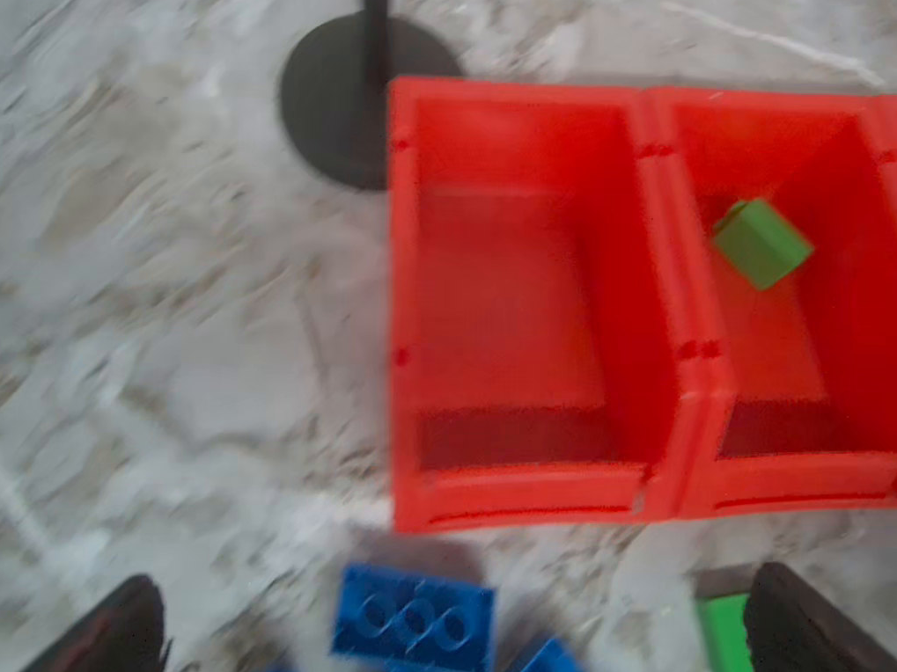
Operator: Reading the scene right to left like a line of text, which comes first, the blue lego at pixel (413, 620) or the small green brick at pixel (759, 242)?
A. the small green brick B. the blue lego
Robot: A
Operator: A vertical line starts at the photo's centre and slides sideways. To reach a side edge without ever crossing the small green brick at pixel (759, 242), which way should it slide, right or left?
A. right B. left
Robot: B
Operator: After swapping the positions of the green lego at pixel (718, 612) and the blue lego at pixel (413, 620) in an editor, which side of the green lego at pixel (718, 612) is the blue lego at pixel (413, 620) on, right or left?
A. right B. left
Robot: A
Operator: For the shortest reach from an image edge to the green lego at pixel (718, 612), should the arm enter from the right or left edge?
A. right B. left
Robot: A
